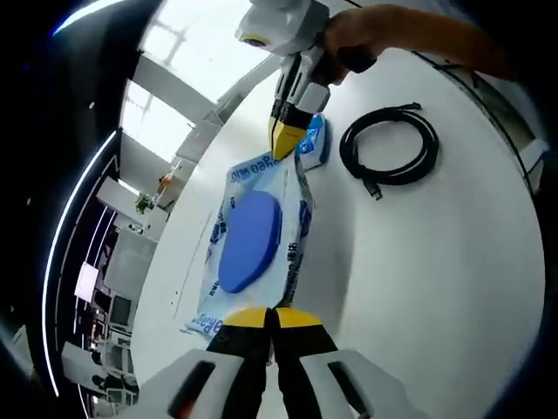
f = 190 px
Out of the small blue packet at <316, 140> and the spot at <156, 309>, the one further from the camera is the spot at <156, 309>.
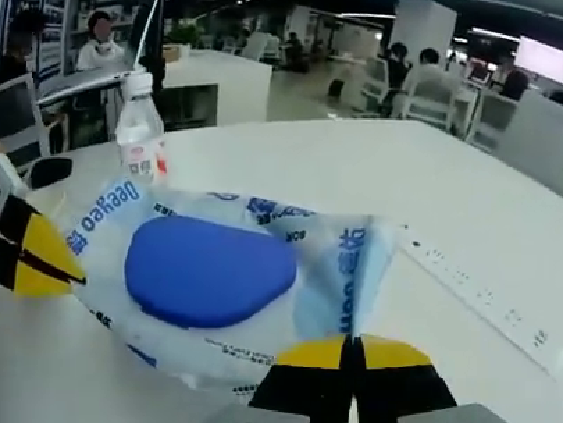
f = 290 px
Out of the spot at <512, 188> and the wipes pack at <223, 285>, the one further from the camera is the spot at <512, 188>.
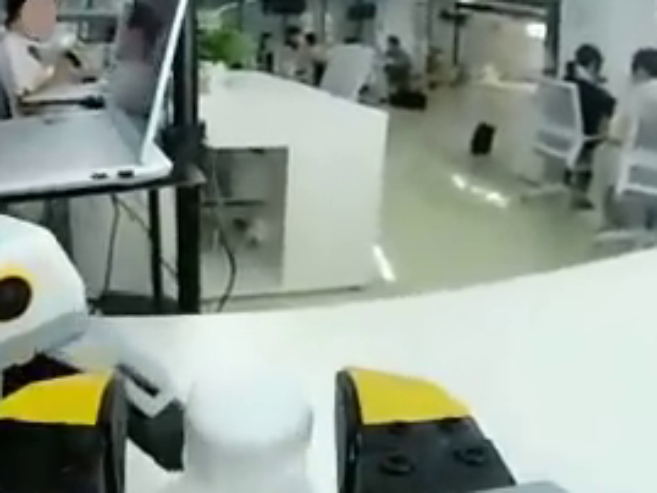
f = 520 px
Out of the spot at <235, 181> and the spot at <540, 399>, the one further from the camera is the spot at <235, 181>.
